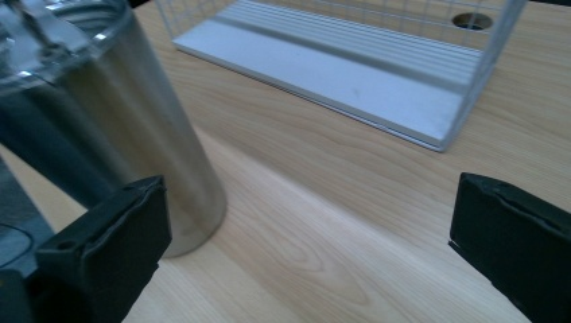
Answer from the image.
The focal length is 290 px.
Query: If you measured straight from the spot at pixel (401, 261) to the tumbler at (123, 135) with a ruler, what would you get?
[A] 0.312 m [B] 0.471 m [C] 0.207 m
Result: [C]
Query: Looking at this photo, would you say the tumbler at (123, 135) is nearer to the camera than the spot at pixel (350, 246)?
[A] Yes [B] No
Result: [A]
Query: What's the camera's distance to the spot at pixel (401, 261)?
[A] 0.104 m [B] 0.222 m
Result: [B]
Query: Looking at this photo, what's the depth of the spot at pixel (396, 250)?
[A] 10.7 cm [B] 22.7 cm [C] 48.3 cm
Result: [B]
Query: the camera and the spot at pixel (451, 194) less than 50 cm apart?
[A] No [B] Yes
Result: [B]
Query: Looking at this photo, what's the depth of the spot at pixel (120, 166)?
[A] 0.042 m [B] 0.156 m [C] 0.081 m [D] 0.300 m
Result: [B]
